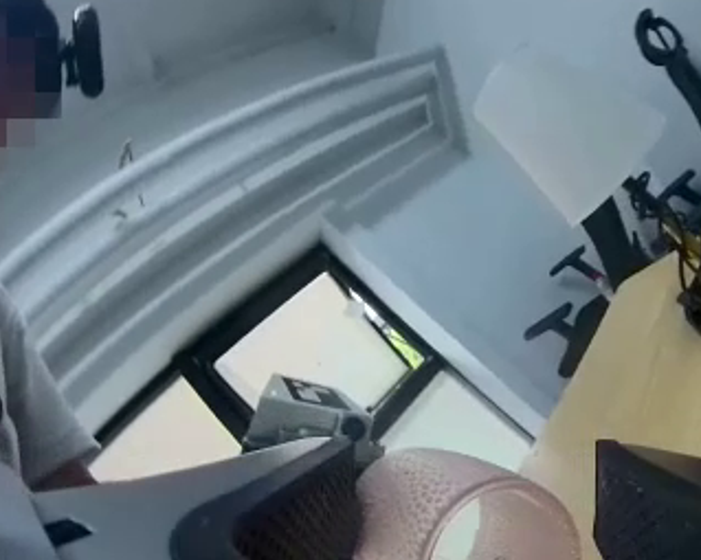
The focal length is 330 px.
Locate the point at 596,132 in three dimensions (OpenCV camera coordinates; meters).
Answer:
(0.211, -0.138, 0.228)

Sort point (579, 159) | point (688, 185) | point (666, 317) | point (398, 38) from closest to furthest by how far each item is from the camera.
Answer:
point (579, 159) → point (666, 317) → point (688, 185) → point (398, 38)

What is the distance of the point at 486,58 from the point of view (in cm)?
141.4

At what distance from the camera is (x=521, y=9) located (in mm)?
1107

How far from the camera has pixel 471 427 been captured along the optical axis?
1.497 meters

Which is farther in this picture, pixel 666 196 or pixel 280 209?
pixel 280 209

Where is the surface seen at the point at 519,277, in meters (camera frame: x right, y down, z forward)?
(0.853, -0.012, 1.542)

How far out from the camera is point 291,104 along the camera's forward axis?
132.7 centimetres

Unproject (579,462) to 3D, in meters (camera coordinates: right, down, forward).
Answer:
(0.267, 0.234, 0.313)

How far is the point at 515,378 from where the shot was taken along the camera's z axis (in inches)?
50.83

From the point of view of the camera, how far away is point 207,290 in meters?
1.503

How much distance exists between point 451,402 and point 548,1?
6.371 feet

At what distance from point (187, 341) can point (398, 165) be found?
4.707 ft

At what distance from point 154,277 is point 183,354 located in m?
0.387

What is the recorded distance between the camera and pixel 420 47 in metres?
1.715

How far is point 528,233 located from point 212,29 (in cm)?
243.7

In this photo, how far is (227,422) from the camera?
5.057 feet

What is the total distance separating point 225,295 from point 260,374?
1.498 feet

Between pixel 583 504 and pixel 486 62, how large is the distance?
1859mm

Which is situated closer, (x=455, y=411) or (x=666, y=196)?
(x=666, y=196)

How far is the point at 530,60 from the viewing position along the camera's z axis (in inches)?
10.19

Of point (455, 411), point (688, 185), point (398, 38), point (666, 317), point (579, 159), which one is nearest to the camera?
point (579, 159)
